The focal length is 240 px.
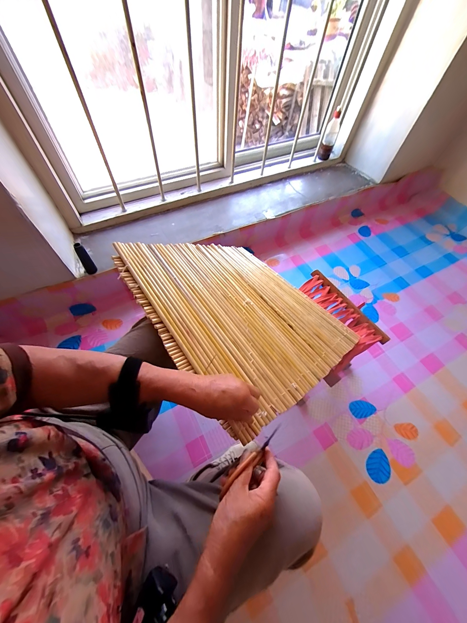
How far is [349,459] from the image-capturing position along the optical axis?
706mm

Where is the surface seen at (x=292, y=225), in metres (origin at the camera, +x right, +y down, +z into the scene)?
(0.276, -0.401, 1.104)

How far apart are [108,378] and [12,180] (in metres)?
0.900

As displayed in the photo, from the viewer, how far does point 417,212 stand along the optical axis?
1254mm

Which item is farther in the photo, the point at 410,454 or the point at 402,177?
the point at 402,177

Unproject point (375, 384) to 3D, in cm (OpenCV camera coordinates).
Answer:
(48.9, 25.0, 81.4)

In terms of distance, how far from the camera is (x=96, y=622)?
0.200m

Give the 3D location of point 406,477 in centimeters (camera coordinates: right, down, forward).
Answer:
(49.9, 47.9, 68.1)

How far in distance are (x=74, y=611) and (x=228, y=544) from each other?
0.137 metres

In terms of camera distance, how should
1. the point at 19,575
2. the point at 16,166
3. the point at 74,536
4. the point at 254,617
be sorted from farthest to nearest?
the point at 16,166 → the point at 254,617 → the point at 74,536 → the point at 19,575

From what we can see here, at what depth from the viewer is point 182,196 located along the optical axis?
1031mm

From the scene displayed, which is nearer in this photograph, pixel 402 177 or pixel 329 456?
pixel 329 456

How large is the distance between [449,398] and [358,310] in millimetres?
493

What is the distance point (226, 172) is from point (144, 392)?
104.0 cm

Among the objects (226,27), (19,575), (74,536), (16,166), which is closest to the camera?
(19,575)

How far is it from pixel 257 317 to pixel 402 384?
635 millimetres

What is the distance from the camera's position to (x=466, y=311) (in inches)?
38.08

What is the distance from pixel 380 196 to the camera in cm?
125.9

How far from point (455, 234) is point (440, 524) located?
1207 millimetres

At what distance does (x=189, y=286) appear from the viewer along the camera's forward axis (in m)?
0.535

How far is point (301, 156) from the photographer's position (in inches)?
44.64

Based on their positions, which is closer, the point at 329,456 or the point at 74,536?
the point at 74,536

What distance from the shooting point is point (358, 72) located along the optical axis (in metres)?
0.932
